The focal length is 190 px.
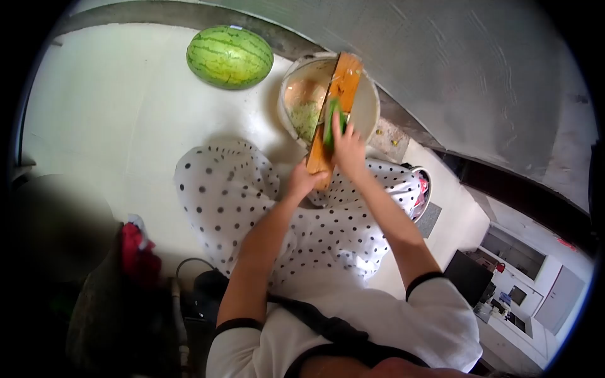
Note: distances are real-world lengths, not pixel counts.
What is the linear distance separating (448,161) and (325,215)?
4.018 ft

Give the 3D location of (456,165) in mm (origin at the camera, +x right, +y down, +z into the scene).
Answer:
(1186, -196, 1201)

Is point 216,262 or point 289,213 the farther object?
point 289,213

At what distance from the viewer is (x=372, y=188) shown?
0.369m

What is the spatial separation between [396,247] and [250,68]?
1.832 feet

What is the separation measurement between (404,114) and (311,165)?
0.498m

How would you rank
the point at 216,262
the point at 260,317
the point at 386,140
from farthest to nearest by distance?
the point at 386,140, the point at 216,262, the point at 260,317

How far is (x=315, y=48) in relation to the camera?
0.459m

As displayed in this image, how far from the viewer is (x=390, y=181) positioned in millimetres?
507

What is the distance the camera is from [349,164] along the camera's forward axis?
392 millimetres

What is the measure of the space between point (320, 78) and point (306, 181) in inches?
17.73

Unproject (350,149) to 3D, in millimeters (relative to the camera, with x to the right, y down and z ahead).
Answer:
(90, -86, 400)

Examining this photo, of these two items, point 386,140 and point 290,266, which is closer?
point 290,266

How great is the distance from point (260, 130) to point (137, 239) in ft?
2.304

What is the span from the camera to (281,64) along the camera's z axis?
59.9 centimetres

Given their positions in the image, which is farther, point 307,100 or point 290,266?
point 307,100

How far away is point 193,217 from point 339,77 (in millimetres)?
461

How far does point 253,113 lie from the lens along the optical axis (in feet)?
2.099

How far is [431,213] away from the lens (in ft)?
4.142

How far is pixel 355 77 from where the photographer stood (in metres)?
0.451

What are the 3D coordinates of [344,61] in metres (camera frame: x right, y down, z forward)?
(0.096, -0.340, 0.427)

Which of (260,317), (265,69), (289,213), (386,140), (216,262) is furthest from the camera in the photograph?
(386,140)

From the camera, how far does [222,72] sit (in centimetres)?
42.0
